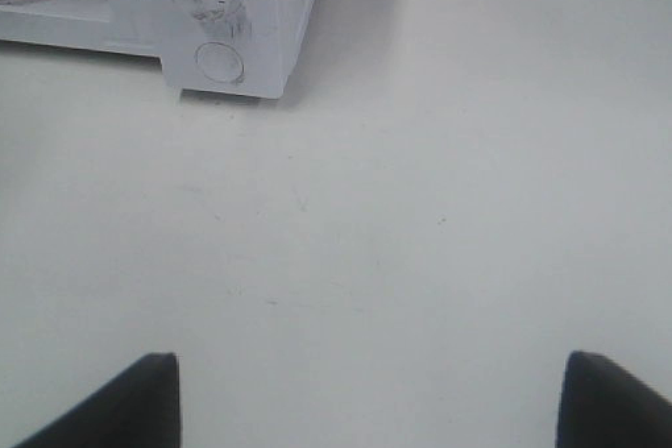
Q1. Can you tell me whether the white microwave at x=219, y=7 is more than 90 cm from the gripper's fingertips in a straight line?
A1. No.

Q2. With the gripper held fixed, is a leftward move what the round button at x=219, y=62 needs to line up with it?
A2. No.

